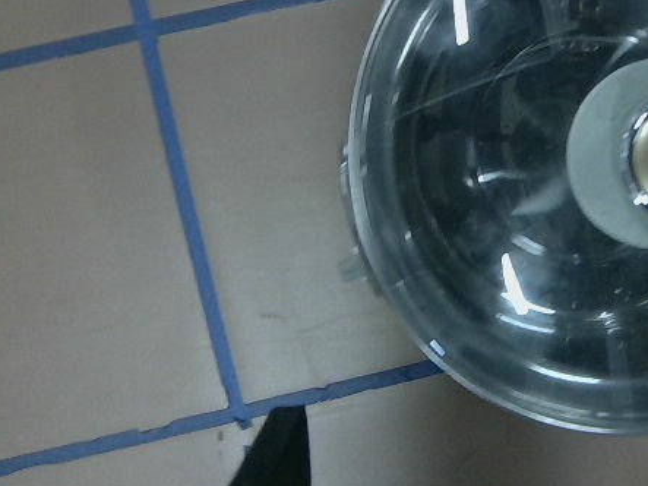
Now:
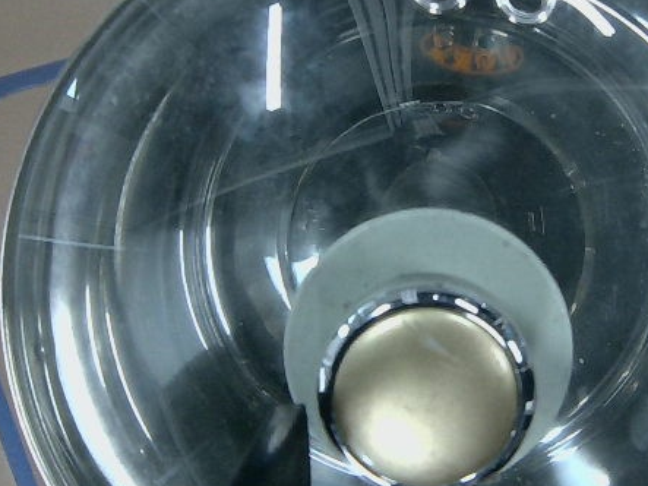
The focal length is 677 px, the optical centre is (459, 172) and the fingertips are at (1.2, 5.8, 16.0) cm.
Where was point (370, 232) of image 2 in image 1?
[623, 73]
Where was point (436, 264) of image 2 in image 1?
out of view
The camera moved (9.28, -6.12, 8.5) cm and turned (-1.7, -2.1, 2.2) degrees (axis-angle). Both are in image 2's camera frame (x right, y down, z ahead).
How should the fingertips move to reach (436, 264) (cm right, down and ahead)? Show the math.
Match in image 1: out of view, so can't triangulate
Depth ~ 15.1 cm
Right of the camera = (x - centre x) * depth / focal length = (436 - 459) * 15.1 / 677 = -0.5 cm
Down from the camera = (y - centre y) * depth / focal length = (264 - 172) * 15.1 / 677 = 2.1 cm
From the fingertips = (right, down, depth) - fingertips = (-0.5, 2.1, 15.1) - (1.2, 5.8, 16.0) = (-1.7, -3.7, -0.9) cm
If I closed now, would that point be between the fingertips? no
